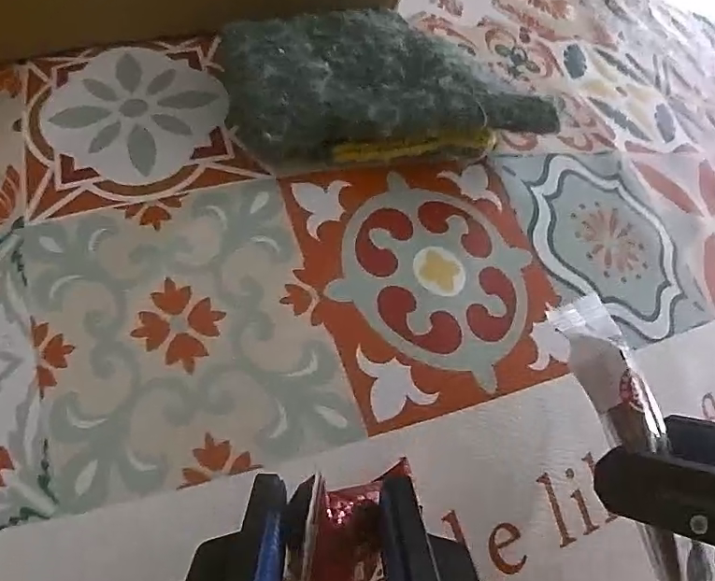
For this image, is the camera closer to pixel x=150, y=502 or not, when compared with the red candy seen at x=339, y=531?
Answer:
No.
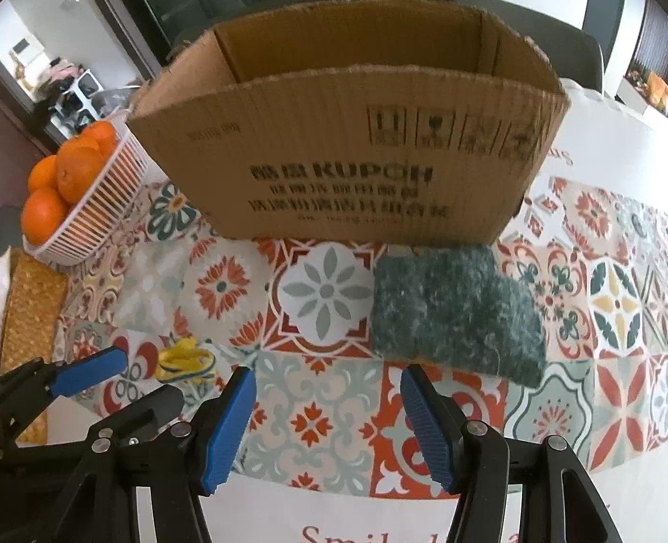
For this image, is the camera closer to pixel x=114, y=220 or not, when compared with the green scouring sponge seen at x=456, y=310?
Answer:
No.
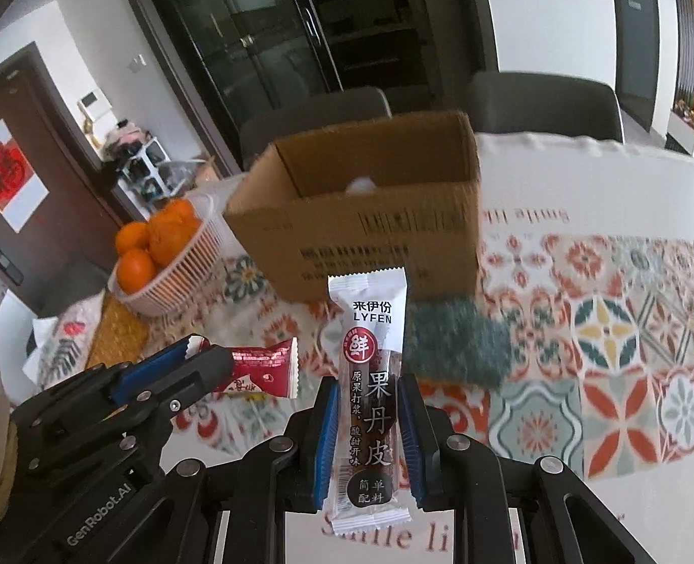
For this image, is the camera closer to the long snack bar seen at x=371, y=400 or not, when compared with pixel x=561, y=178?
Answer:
Yes.
